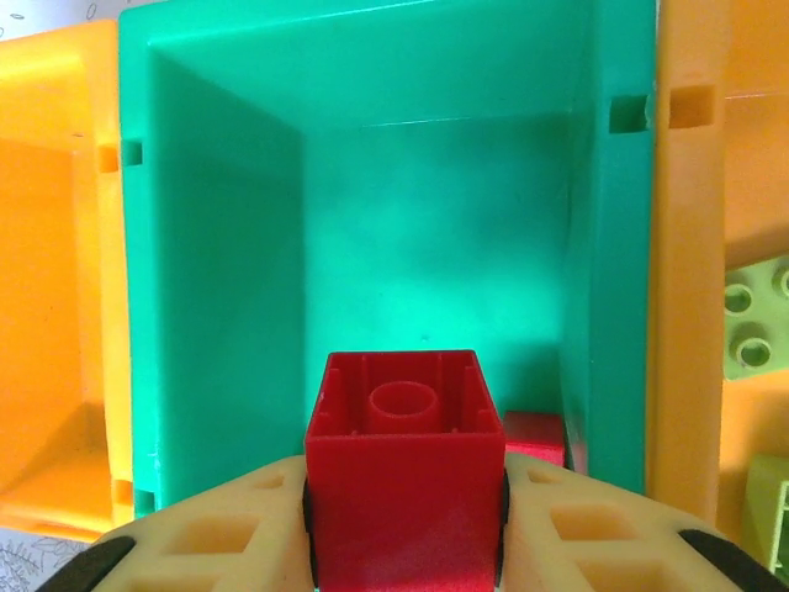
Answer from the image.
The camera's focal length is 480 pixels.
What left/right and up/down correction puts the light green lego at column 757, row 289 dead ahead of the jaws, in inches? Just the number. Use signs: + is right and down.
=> (4.0, -0.6)
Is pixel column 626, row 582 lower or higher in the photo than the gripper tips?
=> lower
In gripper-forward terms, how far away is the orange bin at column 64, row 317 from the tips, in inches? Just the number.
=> 4.7
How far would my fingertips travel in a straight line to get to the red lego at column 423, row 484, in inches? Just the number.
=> 0.7
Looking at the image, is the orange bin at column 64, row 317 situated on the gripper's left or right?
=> left
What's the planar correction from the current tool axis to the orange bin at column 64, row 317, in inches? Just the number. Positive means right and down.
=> (-5.9, 1.1)
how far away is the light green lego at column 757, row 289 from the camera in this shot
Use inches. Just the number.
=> 5.3
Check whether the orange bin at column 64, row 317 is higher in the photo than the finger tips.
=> yes
